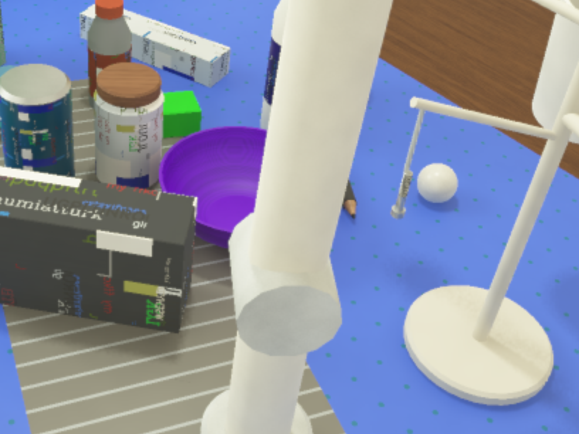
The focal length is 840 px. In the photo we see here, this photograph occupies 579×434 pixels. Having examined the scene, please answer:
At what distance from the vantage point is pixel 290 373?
1.737 ft

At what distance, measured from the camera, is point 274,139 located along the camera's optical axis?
423 mm

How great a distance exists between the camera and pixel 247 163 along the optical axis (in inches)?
33.32

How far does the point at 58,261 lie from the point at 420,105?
1.025 ft

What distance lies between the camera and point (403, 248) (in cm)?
81.3

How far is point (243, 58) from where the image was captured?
104.2cm

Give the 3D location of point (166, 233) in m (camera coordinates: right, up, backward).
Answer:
(-0.093, -0.012, -0.637)

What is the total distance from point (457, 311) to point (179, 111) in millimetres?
352

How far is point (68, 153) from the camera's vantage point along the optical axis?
2.539ft

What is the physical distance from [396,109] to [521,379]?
400 millimetres

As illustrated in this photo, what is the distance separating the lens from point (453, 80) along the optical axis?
8.431 ft

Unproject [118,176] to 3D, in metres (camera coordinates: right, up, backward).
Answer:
(-0.165, 0.039, -0.803)

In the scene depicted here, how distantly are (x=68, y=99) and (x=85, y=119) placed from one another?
0.17m

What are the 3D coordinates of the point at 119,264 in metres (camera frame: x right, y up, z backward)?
(-0.132, -0.037, -0.650)

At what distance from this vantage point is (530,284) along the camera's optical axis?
0.80 m

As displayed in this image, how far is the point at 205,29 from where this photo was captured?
42.84 inches
